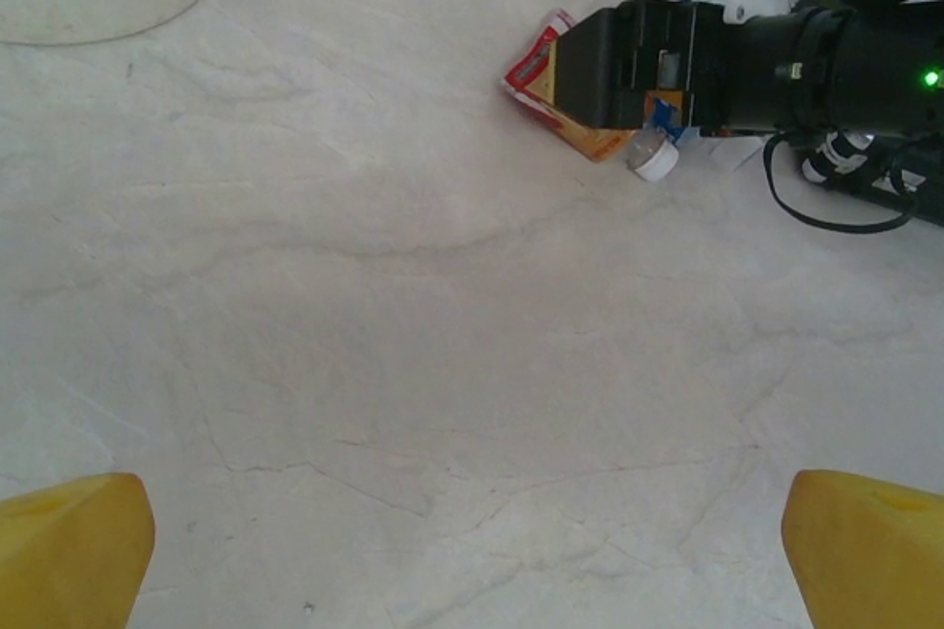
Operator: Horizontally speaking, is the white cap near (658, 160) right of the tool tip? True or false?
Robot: True.
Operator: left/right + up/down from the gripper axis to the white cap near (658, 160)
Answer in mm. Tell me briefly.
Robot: You'd move 138mm to the right and 53mm down.
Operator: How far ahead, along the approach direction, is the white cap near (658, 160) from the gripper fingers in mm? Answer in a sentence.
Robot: Along where the gripper points, the separation between its tips and the white cap near (658, 160) is 362mm.
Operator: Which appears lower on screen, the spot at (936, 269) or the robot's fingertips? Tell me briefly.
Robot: The robot's fingertips are lower in the camera image.
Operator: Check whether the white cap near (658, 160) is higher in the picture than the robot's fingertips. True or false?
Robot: True.
